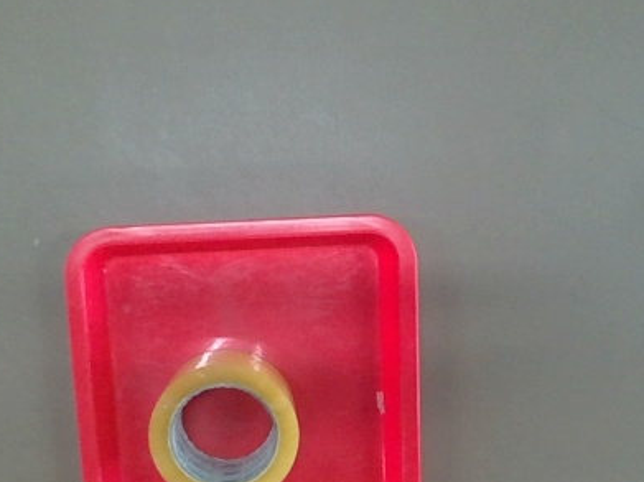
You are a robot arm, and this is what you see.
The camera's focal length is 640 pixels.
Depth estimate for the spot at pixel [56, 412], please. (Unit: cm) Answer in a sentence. Its depth is about 50.2 cm.
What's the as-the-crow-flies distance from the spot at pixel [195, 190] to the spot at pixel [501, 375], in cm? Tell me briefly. Roughly 29.3 cm.
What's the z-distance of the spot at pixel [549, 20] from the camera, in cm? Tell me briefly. 52.0 cm or so.
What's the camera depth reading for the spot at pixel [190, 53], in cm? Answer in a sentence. It's about 49.6 cm away.
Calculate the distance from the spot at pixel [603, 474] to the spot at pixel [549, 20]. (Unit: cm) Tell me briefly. Around 37.6 cm, point to point.
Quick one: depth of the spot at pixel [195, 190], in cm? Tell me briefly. Close to 50.2 cm.
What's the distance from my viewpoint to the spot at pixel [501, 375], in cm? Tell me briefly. Roughly 53.3 cm.
